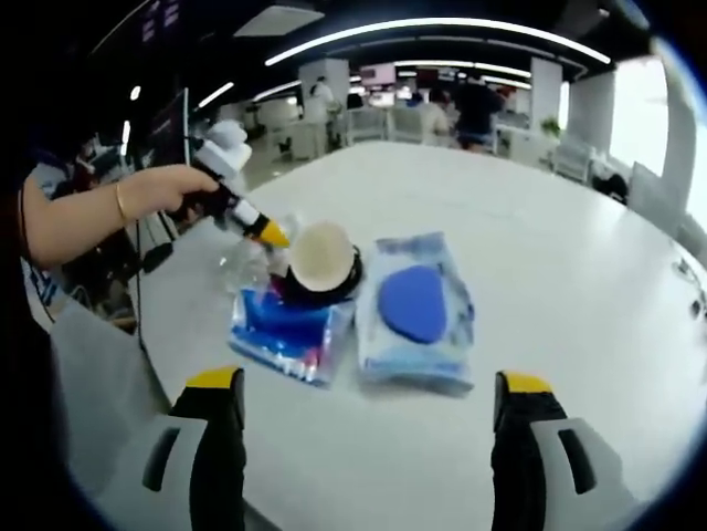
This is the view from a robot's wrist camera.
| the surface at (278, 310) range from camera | 25.1 cm |
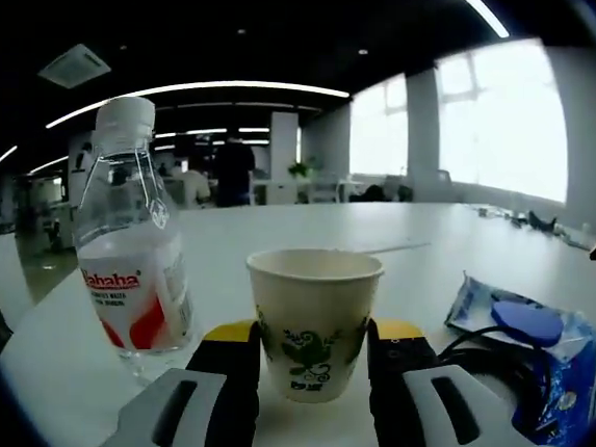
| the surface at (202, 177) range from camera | 228.8 cm |
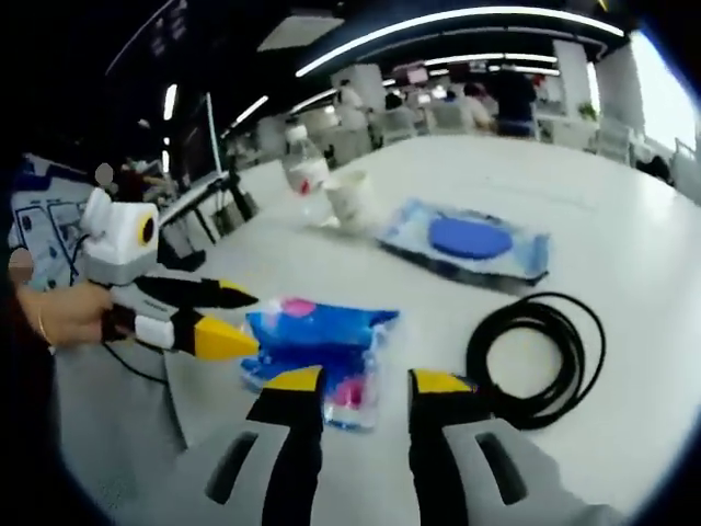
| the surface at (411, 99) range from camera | 274.1 cm |
